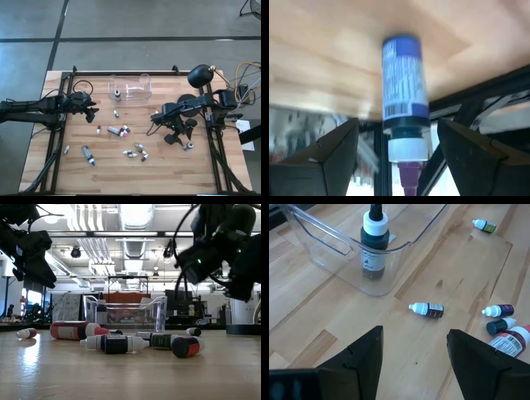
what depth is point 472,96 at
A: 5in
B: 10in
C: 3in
B: 10in
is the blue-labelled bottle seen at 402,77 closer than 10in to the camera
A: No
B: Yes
B: Yes
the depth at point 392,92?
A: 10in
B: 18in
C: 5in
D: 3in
C: 5in
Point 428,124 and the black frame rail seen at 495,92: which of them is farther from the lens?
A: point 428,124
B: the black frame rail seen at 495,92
B: the black frame rail seen at 495,92
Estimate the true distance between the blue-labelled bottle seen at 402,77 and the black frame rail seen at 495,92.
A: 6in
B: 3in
A: 6in
